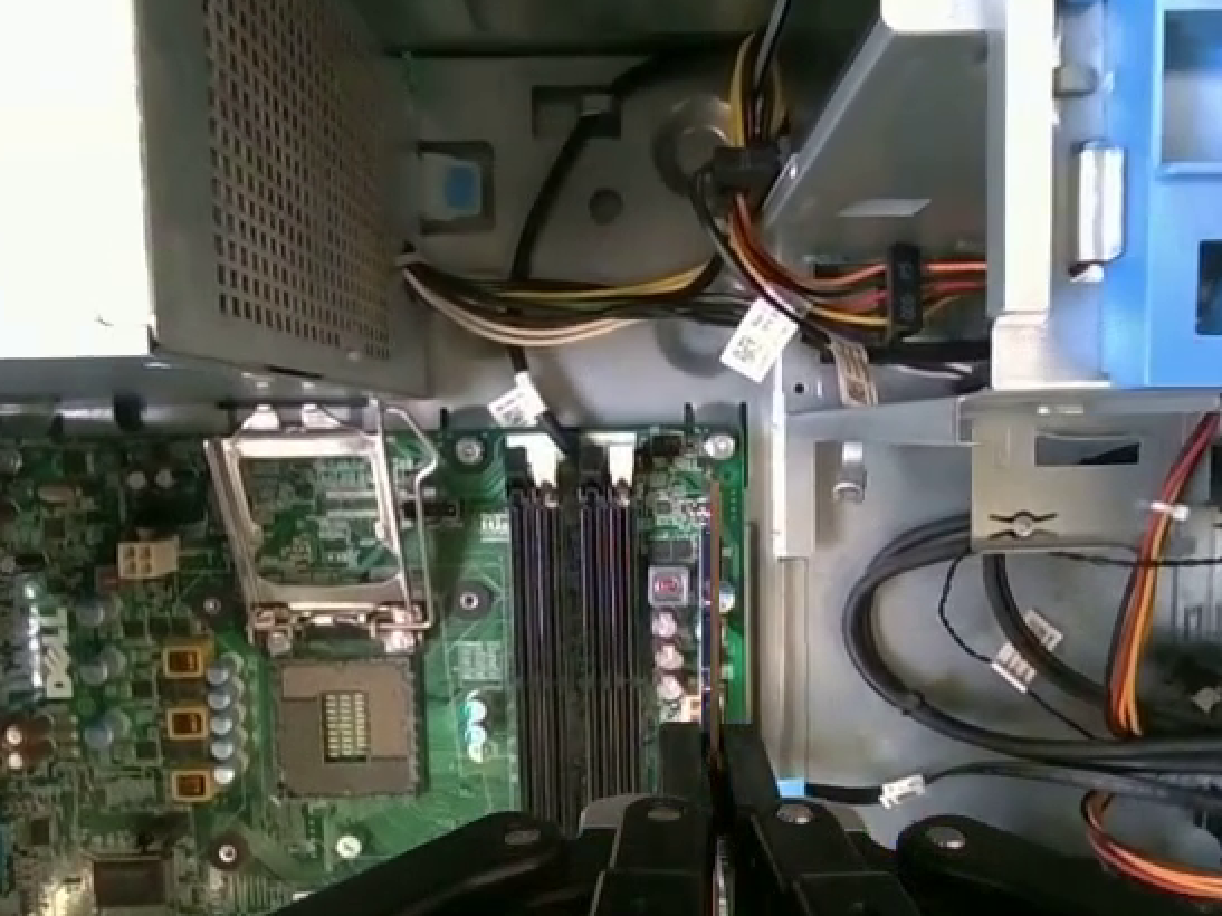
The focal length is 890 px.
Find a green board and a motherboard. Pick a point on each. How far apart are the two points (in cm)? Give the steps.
Green board: pixel (135, 867), depth: about 26.2 cm
Motherboard: pixel (188, 745), depth: about 25.9 cm
Offset in the image plane: about 4.2 cm
Depth offset = 26.2 - 25.9 = 0.3 cm
Distance = sqrt(offset in the image plane^2 + depth offset^2) = sqrt(4.2^2 + 0.3^2) = 4.2 cm
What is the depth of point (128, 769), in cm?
26.1
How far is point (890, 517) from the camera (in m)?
0.273
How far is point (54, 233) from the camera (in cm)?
10.9
